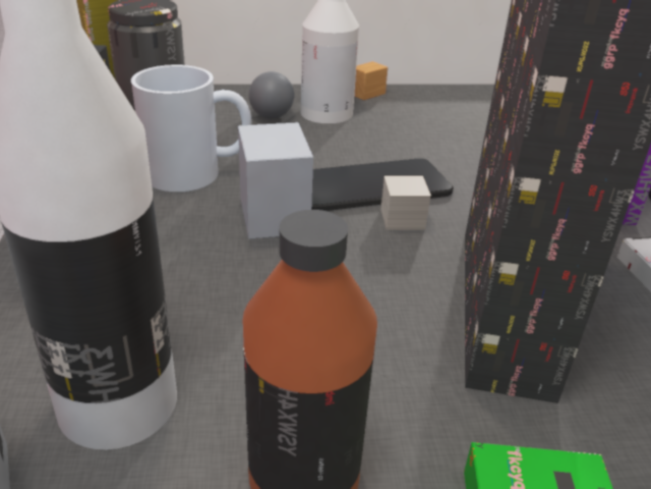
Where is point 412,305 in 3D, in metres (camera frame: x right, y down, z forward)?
(0.068, 0.048, 0.507)

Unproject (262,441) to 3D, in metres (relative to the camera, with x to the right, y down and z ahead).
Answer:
(-0.031, 0.099, 0.322)

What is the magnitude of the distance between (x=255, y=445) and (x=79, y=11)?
0.66 meters

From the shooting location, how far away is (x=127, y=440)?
0.38 m

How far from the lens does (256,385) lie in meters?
0.30

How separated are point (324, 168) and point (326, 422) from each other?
16.05 inches

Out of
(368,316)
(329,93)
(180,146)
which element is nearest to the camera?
(368,316)

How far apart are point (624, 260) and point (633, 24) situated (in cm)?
31.6

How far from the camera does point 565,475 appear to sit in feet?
1.14

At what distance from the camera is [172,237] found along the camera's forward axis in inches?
22.46

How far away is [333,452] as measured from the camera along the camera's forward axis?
1.044ft

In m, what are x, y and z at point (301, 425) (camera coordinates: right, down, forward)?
(-0.011, 0.085, 0.302)

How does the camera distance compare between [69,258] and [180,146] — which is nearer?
[69,258]

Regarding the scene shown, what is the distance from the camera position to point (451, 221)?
0.61 meters

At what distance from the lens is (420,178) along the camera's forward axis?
23.84 inches

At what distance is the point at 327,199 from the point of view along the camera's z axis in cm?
62.3

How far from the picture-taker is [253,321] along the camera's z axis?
294 mm

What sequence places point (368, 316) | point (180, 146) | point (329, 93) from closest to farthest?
point (368, 316) → point (180, 146) → point (329, 93)

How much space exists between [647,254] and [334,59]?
398mm

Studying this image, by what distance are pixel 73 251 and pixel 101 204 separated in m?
0.03

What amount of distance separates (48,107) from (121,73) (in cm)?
53.0
